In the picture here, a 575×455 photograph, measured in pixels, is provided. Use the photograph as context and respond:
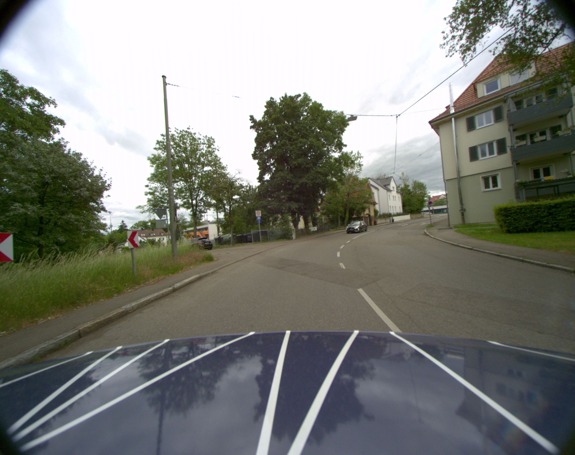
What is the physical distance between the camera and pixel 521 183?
15898mm

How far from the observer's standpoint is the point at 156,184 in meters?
29.1

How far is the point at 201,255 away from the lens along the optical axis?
9.74 metres

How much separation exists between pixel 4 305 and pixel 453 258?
1289cm

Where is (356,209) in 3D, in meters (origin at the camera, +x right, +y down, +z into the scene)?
(13.74, -4.00, 40.79)

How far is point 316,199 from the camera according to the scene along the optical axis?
26614mm

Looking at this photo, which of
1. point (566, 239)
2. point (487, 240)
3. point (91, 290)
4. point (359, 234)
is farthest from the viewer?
point (359, 234)

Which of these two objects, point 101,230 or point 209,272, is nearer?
point 209,272

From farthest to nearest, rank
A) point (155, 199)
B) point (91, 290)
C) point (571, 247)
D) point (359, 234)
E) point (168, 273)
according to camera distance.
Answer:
point (155, 199)
point (359, 234)
point (571, 247)
point (168, 273)
point (91, 290)

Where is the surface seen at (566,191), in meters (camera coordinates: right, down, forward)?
(19.92, -2.73, 14.50)

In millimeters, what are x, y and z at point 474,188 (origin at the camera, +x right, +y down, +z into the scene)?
(17867, -3897, 19372)

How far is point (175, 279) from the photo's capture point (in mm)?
6816

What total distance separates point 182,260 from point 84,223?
7.41m

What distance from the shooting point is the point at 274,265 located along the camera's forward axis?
850 centimetres

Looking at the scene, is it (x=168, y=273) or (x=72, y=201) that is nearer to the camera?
(x=168, y=273)

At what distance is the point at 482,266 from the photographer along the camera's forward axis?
7.07m

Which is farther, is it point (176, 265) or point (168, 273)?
point (176, 265)

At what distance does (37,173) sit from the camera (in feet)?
28.1

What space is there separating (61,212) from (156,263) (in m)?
8.08

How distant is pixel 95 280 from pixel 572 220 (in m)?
19.6

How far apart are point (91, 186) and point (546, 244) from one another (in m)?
21.7

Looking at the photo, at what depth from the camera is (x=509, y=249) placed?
8.97m

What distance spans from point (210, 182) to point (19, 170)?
69.0ft
